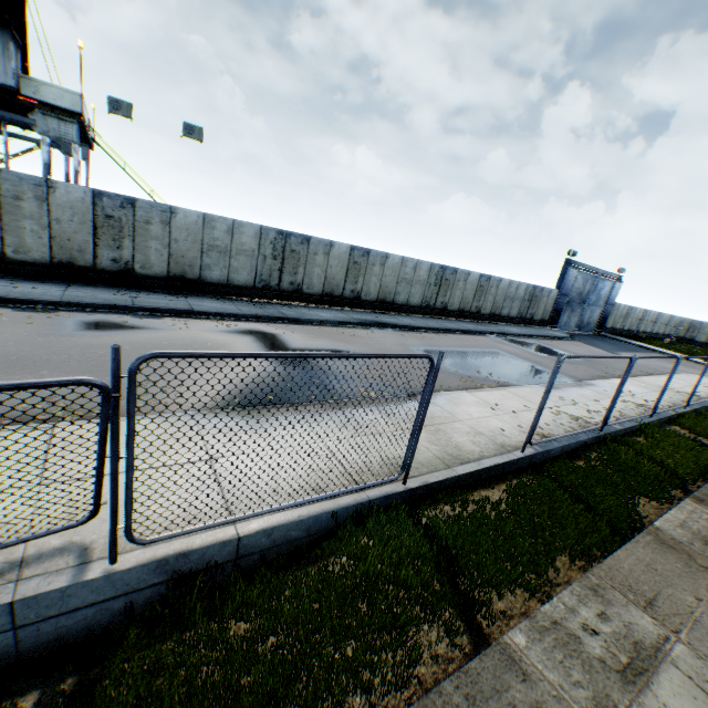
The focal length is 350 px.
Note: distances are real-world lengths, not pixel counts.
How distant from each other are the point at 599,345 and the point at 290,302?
85.0 ft

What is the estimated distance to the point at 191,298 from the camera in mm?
14664

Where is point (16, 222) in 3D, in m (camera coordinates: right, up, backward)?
(-11.28, 4.37, -11.81)

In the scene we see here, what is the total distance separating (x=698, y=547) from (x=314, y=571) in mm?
6145

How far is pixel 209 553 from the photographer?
3865mm

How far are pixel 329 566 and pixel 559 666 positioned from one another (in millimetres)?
2433

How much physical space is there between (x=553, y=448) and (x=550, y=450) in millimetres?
127

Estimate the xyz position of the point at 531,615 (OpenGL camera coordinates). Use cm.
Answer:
(191, -282, -381)

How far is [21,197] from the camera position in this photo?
38.3 feet

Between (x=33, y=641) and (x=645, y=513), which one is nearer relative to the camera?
(x=33, y=641)

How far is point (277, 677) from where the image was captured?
111 inches

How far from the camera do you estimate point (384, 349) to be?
13992mm

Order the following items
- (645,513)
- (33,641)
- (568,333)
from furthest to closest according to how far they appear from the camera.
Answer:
(568,333) → (645,513) → (33,641)

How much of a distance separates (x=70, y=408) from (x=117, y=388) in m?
4.28

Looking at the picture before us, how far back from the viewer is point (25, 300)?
408 inches

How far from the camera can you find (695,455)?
9359mm

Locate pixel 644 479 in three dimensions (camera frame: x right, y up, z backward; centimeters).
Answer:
(631, -273, -770)

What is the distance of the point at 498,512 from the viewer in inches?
218

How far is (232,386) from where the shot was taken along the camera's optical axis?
8062mm

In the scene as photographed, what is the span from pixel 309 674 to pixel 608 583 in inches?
155

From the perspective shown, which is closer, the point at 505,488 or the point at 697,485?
the point at 505,488

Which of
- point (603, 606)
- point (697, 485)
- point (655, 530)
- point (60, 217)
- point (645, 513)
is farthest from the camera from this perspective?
point (60, 217)

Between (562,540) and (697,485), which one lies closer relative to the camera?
(562,540)
